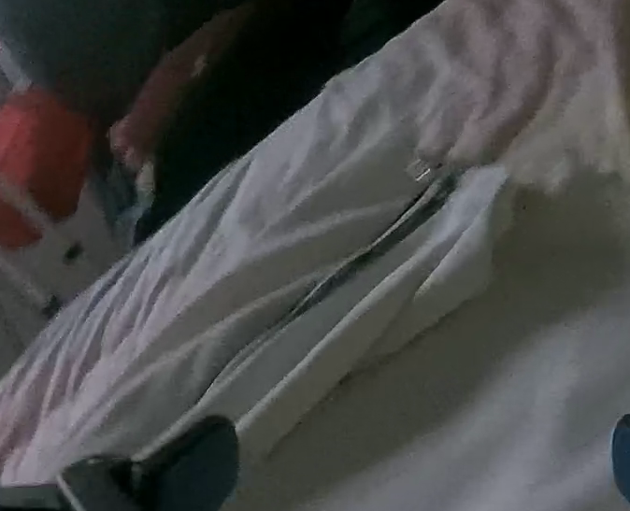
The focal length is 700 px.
How much farther the surface at (49, 193) is than the surface at (411, 164) from the camera: 87.1 cm.
The estimated distance from the surface at (150, 136) to the surface at (49, 193) is 24.4 cm.
From the lens, the surface at (150, 136) is about 140.4 cm away.
From the viewpoint of this photo, the surface at (424, 283) is 36.9 cm away.
Of the surface at (469, 333) and the surface at (336, 121), the more remote from the camera is the surface at (336, 121).
The camera's distance to the surface at (279, 202) comes out to 61.5 cm.
